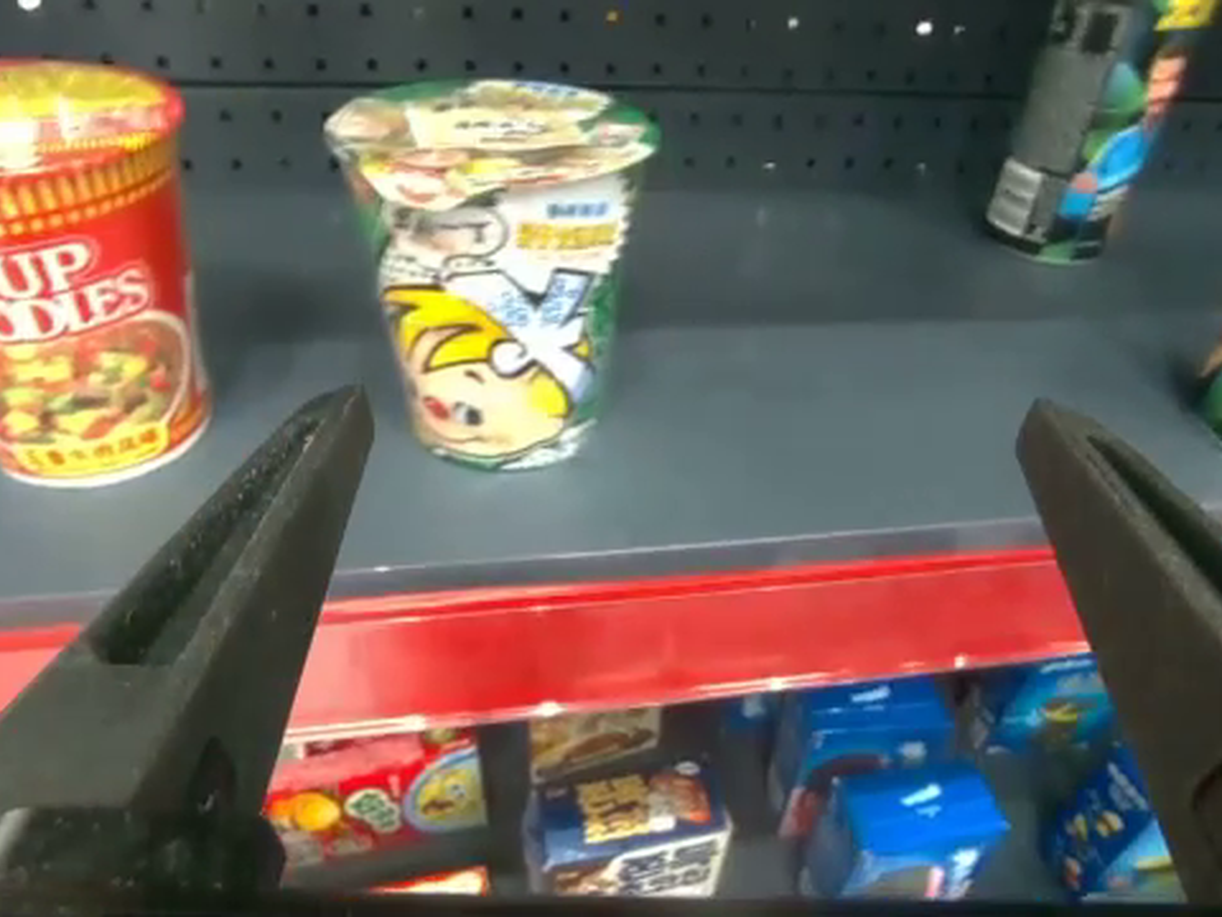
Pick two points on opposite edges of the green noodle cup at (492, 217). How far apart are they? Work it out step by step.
Real span ≈ 12.4 cm
Edge pixels: (492, 80), (492, 467)
Span in the image = 467 − 80 = 387 px
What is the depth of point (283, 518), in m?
0.096
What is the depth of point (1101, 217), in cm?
42.9
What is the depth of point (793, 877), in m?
0.584
